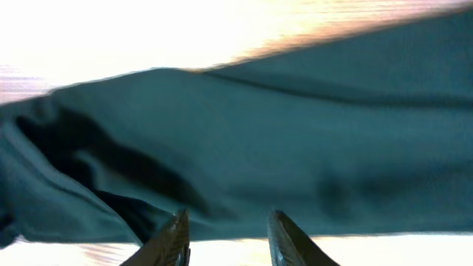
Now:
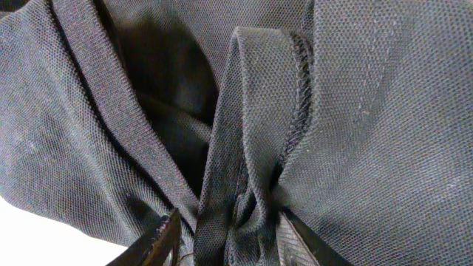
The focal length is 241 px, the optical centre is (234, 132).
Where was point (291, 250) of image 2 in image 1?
on the gripper
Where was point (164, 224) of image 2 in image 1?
on the gripper
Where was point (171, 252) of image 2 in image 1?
on the gripper
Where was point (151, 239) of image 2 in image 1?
on the gripper
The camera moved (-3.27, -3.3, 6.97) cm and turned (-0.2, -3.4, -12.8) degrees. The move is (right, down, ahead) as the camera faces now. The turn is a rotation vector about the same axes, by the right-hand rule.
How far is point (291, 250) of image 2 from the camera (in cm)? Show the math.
Same point in image 1: it moves with the camera, so can't triangulate
Depth ~ 7.6 cm
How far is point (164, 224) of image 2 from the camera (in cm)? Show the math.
Same point in image 1: it moves with the camera, so can't triangulate
Depth ~ 7.6 cm
